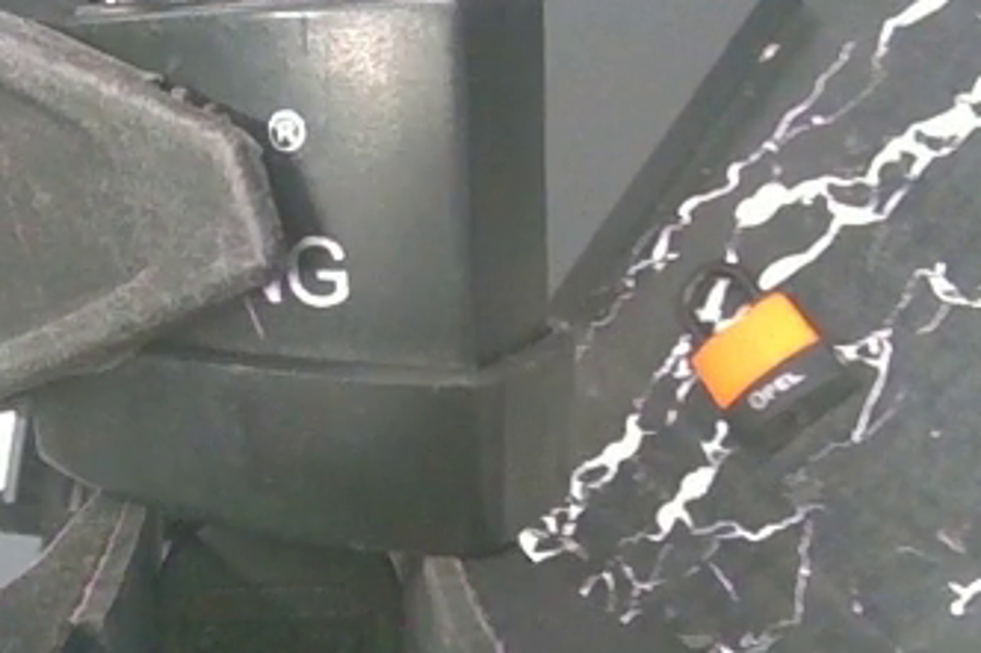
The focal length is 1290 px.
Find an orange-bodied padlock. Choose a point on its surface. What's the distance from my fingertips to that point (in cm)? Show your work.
Where the fingertips would meet: at (287, 487), depth ≈ 14.9 cm
Orange-bodied padlock: at (775, 376), depth ≈ 45.5 cm
Ahead = object depth − fingertip depth = 45.5 − 14.9 = 30.6 cm
Right of the fingertips ≈ 17.0 cm
Down from the fingertips ≈ 0.0 cm
Distance = √(ahead² + right² + down²) = √(30.6² + 17.0² + 0.0²) = 35.0 cm
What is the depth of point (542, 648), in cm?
9.1
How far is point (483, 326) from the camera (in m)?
0.10
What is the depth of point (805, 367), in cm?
45.0
